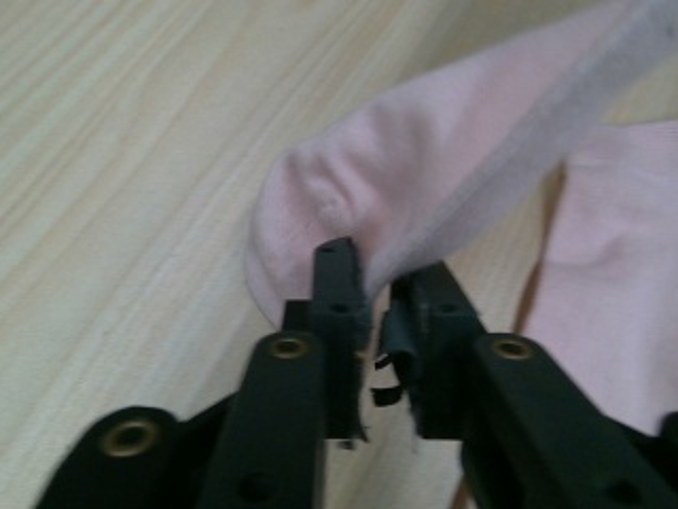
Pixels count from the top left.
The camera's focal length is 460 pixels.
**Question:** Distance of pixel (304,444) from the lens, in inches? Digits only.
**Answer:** 2.0

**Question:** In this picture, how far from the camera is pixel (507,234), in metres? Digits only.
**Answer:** 0.142

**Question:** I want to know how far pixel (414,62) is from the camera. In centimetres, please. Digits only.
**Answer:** 16.7

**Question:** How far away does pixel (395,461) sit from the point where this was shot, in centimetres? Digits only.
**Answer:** 11.5

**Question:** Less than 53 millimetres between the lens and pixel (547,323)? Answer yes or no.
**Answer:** No.

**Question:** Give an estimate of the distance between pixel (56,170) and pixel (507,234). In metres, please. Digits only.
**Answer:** 0.141

